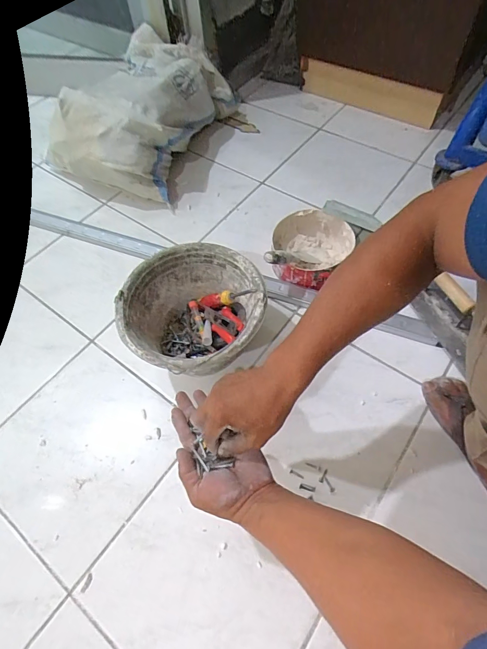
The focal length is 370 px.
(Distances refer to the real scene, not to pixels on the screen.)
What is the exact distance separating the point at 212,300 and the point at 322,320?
334mm

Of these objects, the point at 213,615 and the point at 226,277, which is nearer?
the point at 213,615

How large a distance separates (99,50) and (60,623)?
166.1 centimetres

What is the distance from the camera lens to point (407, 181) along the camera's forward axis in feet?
3.01

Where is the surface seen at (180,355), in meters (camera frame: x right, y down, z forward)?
(-0.115, 0.056, 0.667)

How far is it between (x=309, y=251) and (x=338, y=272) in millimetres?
431

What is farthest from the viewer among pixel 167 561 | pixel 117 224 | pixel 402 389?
pixel 117 224

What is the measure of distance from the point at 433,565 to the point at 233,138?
1.04 metres

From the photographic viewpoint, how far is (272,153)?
1.03 meters

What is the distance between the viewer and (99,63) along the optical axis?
42.21 inches

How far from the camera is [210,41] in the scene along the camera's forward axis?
975 mm

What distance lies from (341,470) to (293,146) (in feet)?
2.83

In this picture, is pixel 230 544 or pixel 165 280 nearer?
pixel 230 544

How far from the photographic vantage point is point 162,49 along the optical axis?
3.049ft

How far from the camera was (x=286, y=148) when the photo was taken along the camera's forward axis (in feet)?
3.33

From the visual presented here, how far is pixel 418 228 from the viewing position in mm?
350

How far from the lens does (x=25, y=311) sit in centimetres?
77.6

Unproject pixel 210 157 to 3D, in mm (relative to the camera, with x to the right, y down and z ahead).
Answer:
(-89, -453, 994)

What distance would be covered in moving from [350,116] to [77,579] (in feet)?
4.09

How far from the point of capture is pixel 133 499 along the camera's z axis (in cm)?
58.3

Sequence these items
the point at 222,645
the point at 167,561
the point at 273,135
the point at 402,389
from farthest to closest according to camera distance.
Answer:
1. the point at 273,135
2. the point at 402,389
3. the point at 167,561
4. the point at 222,645

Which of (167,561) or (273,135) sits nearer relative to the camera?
(167,561)

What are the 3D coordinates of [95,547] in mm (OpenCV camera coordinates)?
(-221, 333, 548)
